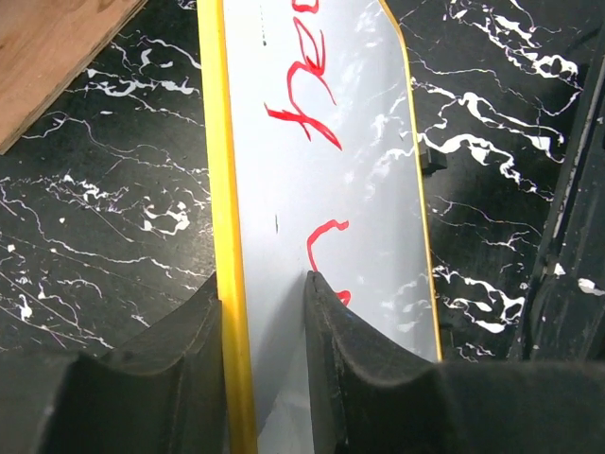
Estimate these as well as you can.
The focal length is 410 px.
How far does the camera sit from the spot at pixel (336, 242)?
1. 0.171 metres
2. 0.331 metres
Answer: 1. 0.171 metres
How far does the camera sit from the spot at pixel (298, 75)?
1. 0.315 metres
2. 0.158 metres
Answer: 2. 0.158 metres
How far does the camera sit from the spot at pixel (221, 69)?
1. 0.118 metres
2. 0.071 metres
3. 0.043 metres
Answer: 1. 0.118 metres
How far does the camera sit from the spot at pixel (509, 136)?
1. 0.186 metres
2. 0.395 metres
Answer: 2. 0.395 metres
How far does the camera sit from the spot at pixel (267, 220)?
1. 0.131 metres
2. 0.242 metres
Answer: 1. 0.131 metres
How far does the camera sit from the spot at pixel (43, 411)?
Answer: 0.029 metres
